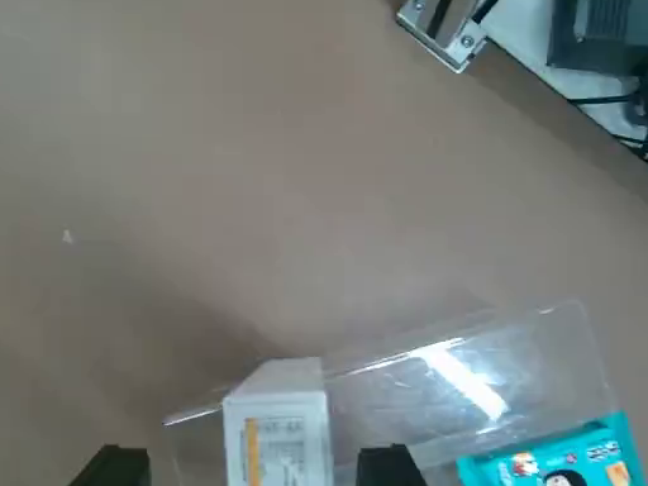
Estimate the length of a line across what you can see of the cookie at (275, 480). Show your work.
Physical span ≈ 3.6 cm
Opposite edges: (228, 484), (332, 477)
Span in pixels = √((332 − 228)² + (484 − 477)²) = 104 px
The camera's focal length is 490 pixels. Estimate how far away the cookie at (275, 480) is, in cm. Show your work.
Depth = focal length × physical span / span in pixels = 490 × 3.6 / 104 = 17.0 cm
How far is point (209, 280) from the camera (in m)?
0.479
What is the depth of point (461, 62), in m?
0.465
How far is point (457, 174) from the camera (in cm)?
47.0
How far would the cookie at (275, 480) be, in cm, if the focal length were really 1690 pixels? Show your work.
Depth = focal length × physical span / span in pixels = 1690 × 3.6 / 104 = 58.5 cm
